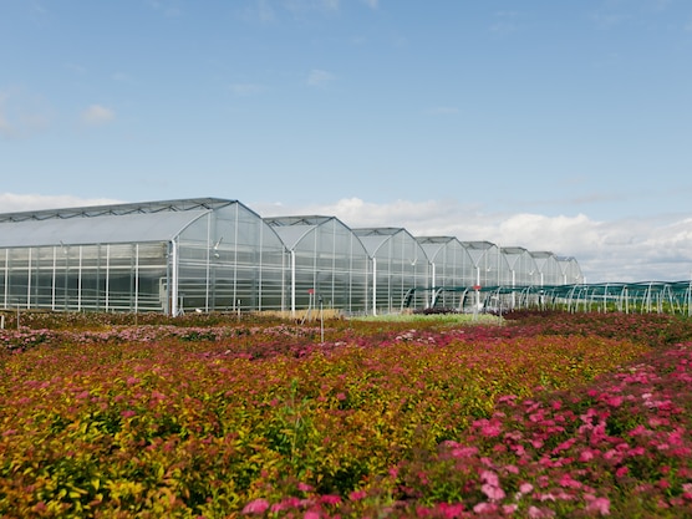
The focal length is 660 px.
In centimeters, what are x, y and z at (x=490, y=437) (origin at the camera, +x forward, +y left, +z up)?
(702, -154, -189)

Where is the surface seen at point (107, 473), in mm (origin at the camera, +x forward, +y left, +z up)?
(5695, 2044, -1837)

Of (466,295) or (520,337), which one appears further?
(466,295)

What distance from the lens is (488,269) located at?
58.9m

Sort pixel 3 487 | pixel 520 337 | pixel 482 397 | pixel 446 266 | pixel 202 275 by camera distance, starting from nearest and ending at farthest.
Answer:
pixel 3 487 < pixel 482 397 < pixel 520 337 < pixel 202 275 < pixel 446 266

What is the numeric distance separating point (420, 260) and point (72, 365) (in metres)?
38.9

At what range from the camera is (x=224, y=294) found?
102ft

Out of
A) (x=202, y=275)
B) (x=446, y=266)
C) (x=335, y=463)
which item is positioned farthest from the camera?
(x=446, y=266)

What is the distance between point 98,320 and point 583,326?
16601 mm

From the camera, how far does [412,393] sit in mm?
8315

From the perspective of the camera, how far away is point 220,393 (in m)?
7.52

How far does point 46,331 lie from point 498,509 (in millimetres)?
14668

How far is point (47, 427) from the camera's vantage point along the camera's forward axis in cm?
644

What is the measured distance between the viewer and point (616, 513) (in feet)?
15.1

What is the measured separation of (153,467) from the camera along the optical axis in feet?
18.8

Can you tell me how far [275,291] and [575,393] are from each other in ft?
87.7

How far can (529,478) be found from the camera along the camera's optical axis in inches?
218

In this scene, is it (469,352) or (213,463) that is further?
(469,352)

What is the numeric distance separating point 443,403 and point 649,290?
31.0m

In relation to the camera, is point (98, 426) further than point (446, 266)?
No

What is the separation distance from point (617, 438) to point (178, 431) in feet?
14.6

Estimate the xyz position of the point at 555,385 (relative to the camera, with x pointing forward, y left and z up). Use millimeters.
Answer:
(10114, -3209, -1924)

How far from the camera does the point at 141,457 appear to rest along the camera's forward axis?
587 cm
